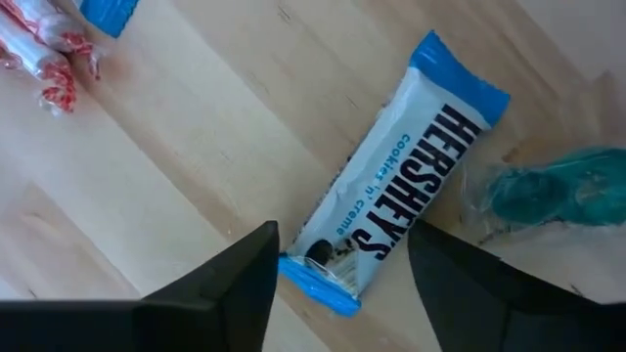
how to center the jaws on the teal-wrapped sweet located at (558, 197)? left or right, up or down, how much
[centimeters]
Answer:
right 6.3 centimeters, up 1.8 centimeters
